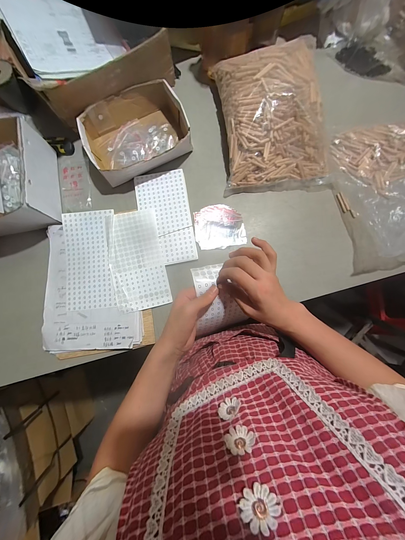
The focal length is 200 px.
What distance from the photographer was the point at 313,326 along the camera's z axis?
0.333 meters

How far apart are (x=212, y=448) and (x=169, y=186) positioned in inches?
19.71

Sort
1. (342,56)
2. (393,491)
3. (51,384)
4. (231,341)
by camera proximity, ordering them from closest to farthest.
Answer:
(393,491) → (231,341) → (342,56) → (51,384)

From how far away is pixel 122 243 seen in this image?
0.476m

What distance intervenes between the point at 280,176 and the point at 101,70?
0.460 metres

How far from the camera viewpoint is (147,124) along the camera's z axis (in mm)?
542

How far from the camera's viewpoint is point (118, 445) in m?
0.307

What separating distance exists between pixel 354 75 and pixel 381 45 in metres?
0.109

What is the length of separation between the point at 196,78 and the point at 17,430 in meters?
1.309

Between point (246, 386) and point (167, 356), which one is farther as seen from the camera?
point (167, 356)

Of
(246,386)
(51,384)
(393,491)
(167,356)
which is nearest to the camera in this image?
(393,491)

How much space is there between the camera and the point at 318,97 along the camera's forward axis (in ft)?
1.545

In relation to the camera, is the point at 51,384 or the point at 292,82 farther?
the point at 51,384

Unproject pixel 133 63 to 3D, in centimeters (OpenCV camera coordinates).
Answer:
(-15.6, -46.8, 45.8)

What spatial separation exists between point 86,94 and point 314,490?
28.66 inches

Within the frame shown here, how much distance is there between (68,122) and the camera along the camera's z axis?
50.1 cm

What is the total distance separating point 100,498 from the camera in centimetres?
22.8

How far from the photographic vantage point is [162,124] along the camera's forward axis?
0.539 m

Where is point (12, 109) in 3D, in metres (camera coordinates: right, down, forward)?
(-0.505, -0.428, 0.538)

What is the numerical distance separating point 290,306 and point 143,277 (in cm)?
31.9

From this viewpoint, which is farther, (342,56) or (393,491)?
(342,56)

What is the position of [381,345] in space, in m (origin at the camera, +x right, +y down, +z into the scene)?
(1.057, 0.445, 1.195)

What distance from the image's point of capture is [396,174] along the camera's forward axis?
0.513 m
